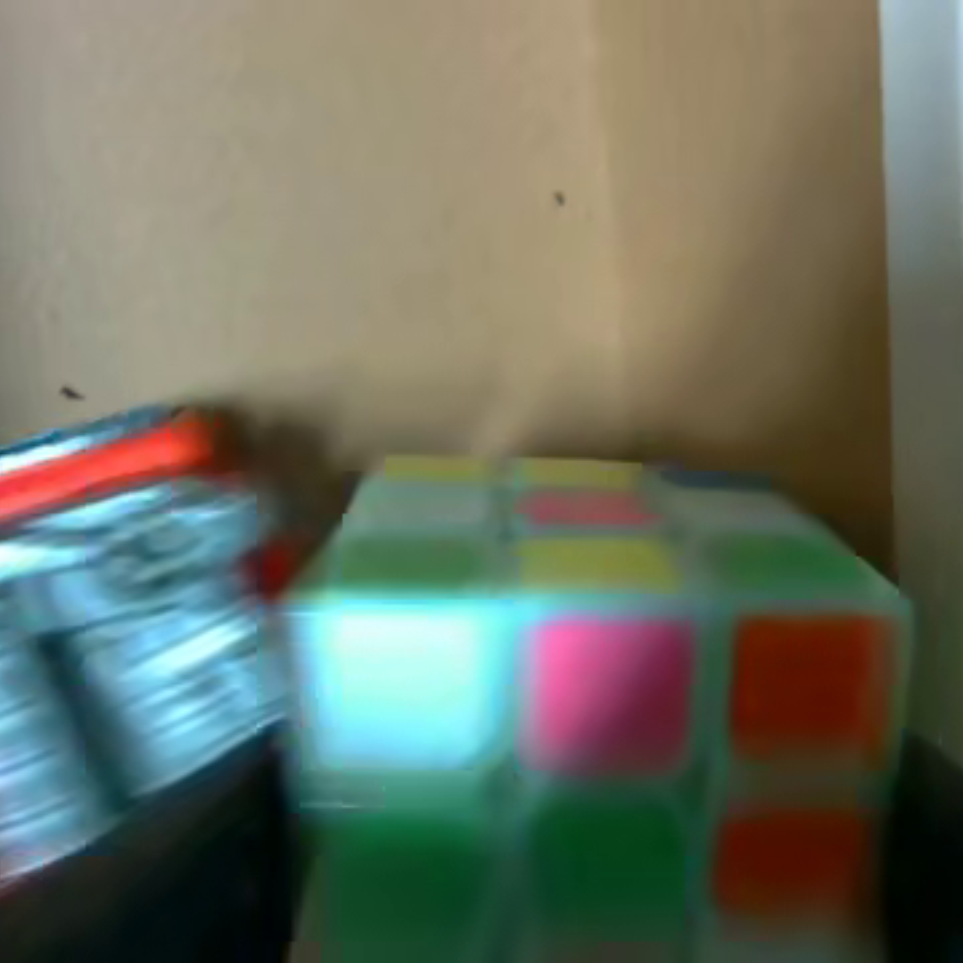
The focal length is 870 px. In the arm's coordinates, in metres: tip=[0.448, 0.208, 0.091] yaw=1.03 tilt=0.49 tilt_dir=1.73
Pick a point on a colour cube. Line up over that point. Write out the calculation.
Colour cube: at (600, 699)
Going straight down, the gripper lands at: (589, 796)
Error right in the image ≈ -0.004 m
Error up in the image ≈ 0.015 m
Image right, in the arm's axes = (cos(yaw), sin(yaw)) = (cos(1.03), sin(1.03)) = (0.515, 0.857)
Image up, in the arm's axes = (-sin(yaw), cos(yaw)) = (-0.857, 0.515)
Move = error right × image right + error up × image up = -0.004 × (0.515, 0.857) + 0.015 × (-0.857, 0.515) = (-0.015, 0.004) m
Goal = tip + move = (0.448, 0.208) + (-0.015, 0.004) = (0.433, 0.212) m
Length of the move = √((-0.015)² + 0.004²) = 0.016 m
Lined up already (within 0.02 m)? 0.016 < 0.02, so yes
